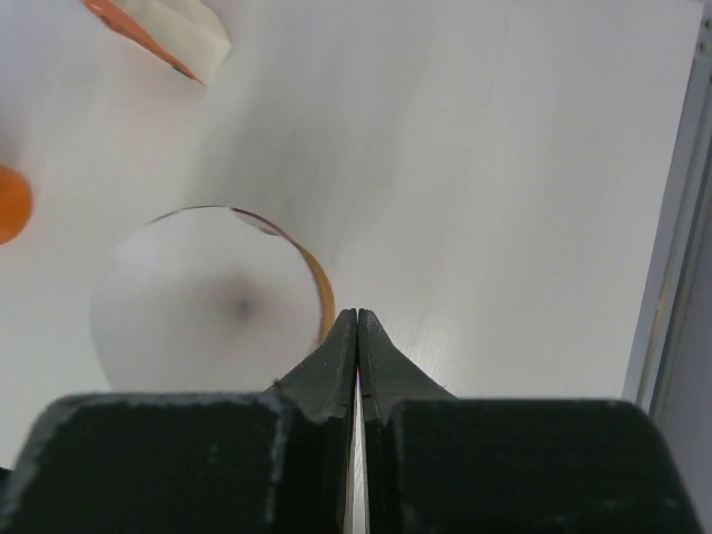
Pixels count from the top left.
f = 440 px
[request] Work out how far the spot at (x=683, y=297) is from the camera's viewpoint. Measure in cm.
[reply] That's 48.3 centimeters.
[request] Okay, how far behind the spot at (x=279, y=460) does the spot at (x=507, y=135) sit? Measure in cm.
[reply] The spot at (x=507, y=135) is 44.7 centimeters farther back.
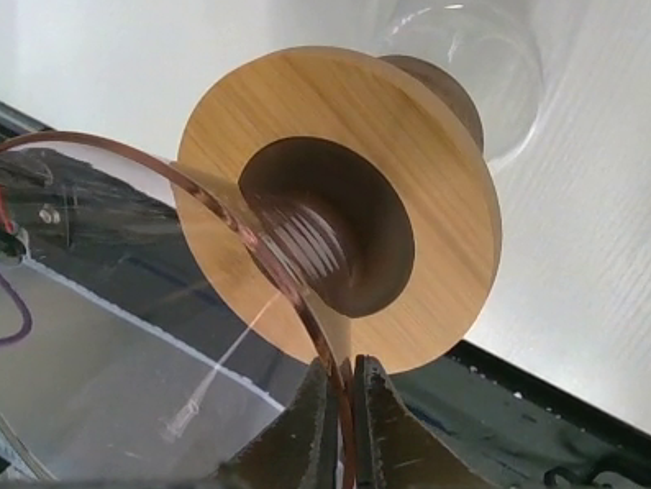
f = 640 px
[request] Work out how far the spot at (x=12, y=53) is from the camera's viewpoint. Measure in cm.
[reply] That's 45.6 centimeters.
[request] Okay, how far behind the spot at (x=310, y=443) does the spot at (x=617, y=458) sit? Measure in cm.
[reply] The spot at (x=617, y=458) is 29.1 centimeters farther back.
